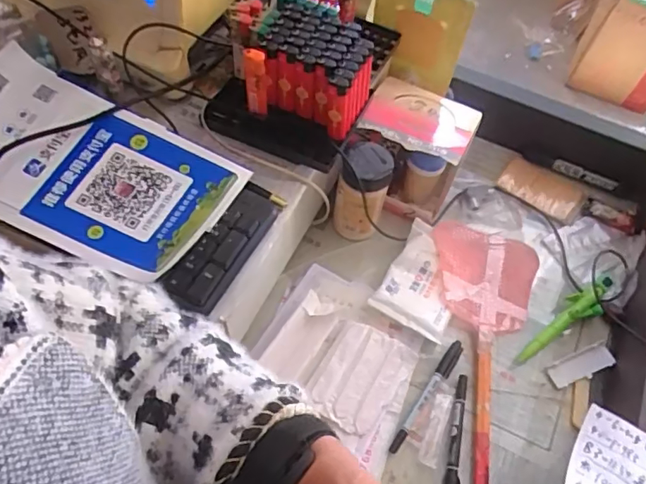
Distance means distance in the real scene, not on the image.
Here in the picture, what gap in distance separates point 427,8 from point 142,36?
0.31 meters

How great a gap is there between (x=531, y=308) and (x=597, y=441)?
0.19m

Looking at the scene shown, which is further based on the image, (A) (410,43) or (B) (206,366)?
(A) (410,43)

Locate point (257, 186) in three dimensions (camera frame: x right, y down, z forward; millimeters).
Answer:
(-62, -53, 519)

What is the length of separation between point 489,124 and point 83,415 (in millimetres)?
618

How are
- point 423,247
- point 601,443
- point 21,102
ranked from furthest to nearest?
point 423,247
point 21,102
point 601,443

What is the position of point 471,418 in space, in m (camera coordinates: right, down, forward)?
(0.150, 0.178, 0.524)

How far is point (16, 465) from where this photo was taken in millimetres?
197

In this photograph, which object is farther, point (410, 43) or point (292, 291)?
point (410, 43)

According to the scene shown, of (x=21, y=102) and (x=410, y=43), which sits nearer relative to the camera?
(x=21, y=102)

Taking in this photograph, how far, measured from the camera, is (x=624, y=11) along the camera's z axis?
1.75 metres

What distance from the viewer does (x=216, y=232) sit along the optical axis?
18.61 inches

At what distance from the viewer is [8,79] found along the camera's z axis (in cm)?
52.0

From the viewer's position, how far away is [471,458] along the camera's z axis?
19.74 inches

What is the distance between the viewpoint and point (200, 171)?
50.0 cm

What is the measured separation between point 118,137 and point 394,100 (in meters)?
0.31

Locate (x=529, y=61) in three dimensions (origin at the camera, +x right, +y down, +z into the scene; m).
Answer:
(0.780, -0.676, 2.028)

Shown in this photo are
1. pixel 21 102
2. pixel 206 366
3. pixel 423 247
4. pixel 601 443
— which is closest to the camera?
pixel 206 366

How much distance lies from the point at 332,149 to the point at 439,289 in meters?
0.20

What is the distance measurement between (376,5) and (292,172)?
243 millimetres

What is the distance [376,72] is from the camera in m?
0.62

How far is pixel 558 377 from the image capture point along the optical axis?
554 mm

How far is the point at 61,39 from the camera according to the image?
0.57m
